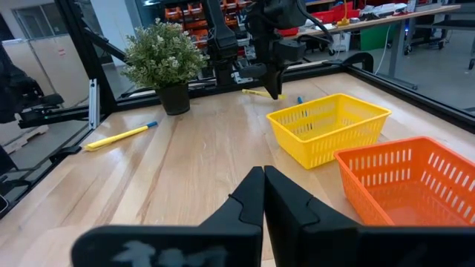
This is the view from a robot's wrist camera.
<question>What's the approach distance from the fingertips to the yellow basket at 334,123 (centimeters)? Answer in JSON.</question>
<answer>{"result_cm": 31.9}</answer>
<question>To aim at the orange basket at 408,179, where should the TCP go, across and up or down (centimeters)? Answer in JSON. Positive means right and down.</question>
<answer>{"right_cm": 19.5, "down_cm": 9.6}</answer>
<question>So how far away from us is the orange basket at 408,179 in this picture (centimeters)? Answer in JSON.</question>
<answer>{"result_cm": 28.6}</answer>
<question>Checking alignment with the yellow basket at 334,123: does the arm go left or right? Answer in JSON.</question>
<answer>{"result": "right"}</answer>
